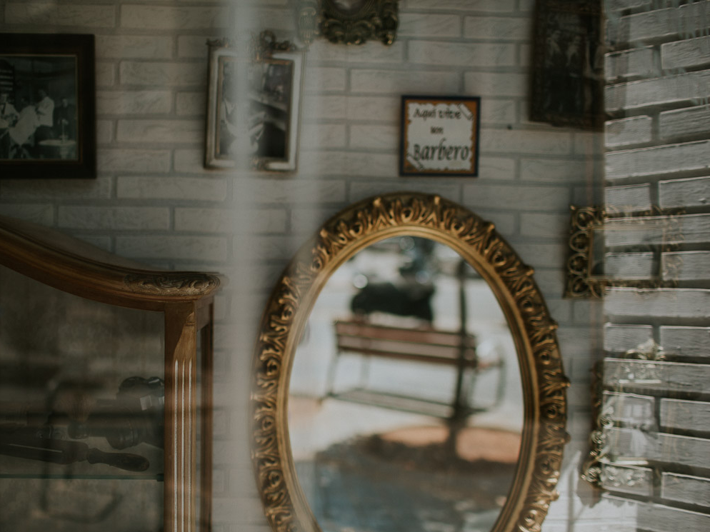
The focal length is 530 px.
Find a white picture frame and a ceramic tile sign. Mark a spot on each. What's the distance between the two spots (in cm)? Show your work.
White picture frame: at (261, 103), depth ≈ 107.5 cm
Ceramic tile sign: at (439, 136), depth ≈ 108.9 cm
Offset across the image ≈ 37.2 cm
Depth offset = 108.9 - 107.5 = 1.4 cm
Total distance = sqrt(offset across the image^2 + depth offset^2) = sqrt(37.2^2 + 1.4^2) = 37.2 cm
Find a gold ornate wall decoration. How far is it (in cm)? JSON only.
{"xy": [596, 248], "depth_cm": 110.3}
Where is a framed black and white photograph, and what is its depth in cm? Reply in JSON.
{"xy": [4, 106], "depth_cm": 104.9}
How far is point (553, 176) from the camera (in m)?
1.11
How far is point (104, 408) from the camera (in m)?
0.93
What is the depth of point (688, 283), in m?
1.08
